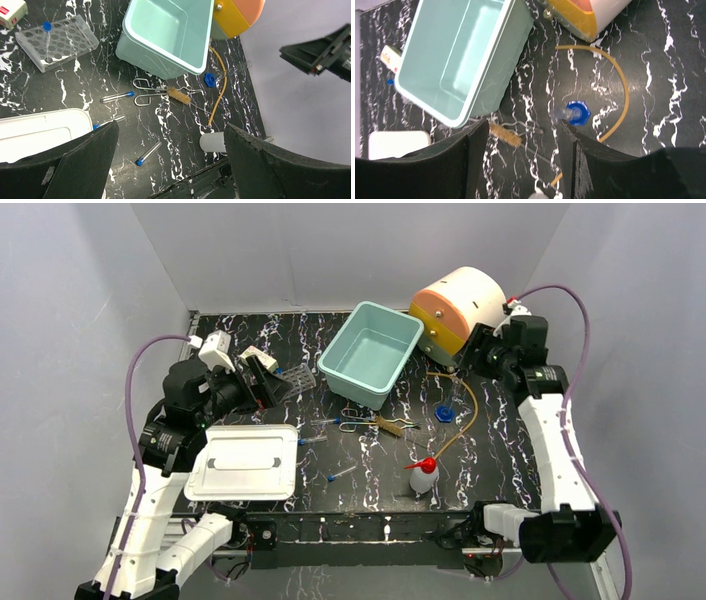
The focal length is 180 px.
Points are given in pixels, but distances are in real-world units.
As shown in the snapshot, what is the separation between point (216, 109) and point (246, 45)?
40.1 centimetres

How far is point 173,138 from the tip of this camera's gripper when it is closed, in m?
0.384

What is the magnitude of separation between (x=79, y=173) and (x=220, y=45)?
29.66 inches

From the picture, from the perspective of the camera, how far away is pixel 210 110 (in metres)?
0.633

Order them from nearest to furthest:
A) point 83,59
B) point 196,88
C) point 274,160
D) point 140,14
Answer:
point 274,160
point 83,59
point 140,14
point 196,88

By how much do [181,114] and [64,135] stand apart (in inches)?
12.40

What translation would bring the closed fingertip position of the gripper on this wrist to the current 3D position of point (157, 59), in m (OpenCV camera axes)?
(-0.030, -0.113, 0.258)

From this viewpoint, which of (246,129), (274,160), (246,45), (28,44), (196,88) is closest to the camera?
(274,160)

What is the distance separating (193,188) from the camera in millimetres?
526

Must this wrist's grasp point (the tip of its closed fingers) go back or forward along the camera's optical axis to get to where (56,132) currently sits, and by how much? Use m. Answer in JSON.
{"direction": "forward", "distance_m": 0.206}

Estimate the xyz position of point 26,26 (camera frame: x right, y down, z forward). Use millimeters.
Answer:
(-303, -155, 369)

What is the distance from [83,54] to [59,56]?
0.063 m

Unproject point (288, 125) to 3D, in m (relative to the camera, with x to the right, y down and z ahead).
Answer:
(0.496, 0.103, 0.754)

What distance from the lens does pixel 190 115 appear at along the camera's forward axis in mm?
574

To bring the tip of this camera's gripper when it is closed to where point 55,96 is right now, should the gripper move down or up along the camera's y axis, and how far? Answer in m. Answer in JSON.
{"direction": "up", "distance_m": 0.029}

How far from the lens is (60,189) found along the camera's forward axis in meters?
0.072

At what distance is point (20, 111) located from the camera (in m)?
0.336

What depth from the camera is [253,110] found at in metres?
0.789

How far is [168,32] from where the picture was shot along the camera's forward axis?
23.08 inches

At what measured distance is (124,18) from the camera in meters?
0.342

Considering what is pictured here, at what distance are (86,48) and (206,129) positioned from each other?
42.7 centimetres

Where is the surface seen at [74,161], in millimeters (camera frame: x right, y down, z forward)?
(-46, 28, 83)

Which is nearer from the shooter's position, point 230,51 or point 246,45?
point 230,51

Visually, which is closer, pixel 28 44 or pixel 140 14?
pixel 28 44

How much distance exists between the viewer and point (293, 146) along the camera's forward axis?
29.63 inches

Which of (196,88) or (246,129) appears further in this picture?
(246,129)

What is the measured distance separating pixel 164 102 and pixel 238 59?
465mm
